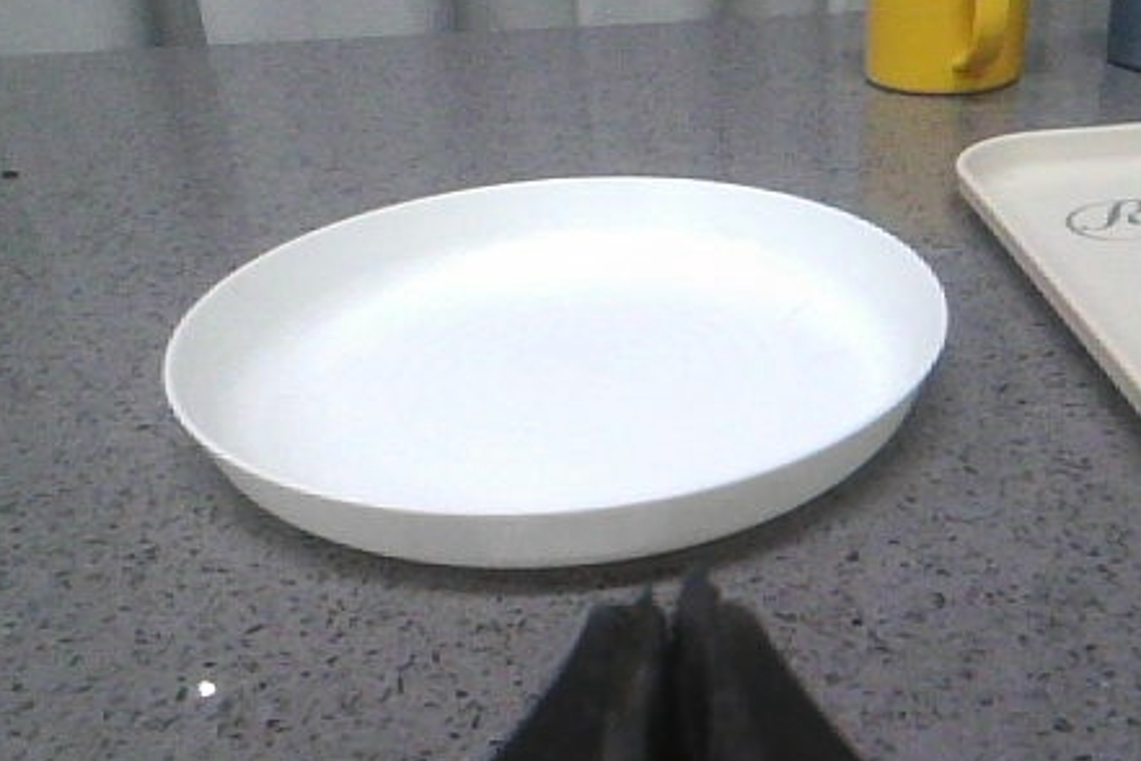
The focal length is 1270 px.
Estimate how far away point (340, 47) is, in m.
0.68
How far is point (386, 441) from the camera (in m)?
0.30
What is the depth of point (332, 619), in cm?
23.8
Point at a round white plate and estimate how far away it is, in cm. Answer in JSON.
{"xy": [560, 350], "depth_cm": 33.8}
